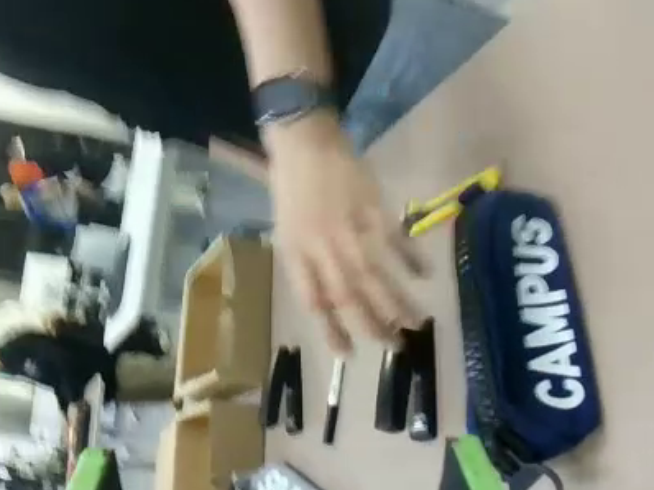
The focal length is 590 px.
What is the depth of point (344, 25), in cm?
67.0
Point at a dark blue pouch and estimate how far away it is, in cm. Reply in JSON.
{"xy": [534, 405], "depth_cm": 35.9}
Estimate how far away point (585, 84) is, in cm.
41.1
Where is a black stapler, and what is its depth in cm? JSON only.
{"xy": [406, 392], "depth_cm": 53.0}
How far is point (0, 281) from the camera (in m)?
5.084
